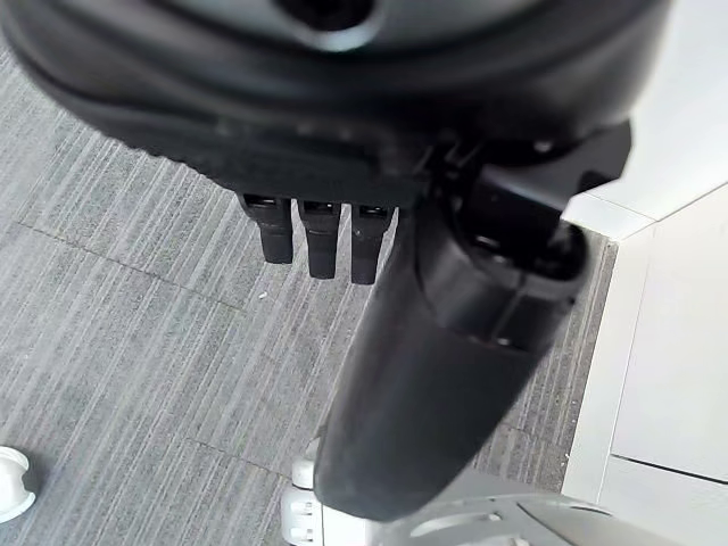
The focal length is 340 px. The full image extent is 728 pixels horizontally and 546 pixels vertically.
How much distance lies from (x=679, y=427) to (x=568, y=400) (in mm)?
221

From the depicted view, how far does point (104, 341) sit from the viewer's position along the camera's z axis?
64.5 centimetres

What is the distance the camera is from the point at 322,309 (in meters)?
0.682

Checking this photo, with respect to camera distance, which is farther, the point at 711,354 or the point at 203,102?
the point at 711,354

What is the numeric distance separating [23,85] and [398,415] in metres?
1.127

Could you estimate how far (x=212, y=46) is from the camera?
4.5 centimetres

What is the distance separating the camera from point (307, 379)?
655mm

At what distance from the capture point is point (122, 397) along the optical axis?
62.9cm

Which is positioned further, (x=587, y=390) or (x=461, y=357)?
(x=587, y=390)

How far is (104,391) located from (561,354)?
862mm

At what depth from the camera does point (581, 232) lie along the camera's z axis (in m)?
0.063

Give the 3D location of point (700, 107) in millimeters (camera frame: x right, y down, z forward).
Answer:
(409, -228, 435)

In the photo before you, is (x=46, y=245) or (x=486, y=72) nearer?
(x=486, y=72)

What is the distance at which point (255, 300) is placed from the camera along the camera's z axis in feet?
2.227

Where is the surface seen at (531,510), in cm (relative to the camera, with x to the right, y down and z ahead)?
(5.3, 7.9, 12.2)

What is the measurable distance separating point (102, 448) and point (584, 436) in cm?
85.9

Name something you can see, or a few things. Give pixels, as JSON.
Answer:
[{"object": "floor", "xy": [101, 341]}]

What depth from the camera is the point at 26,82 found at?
2.420ft
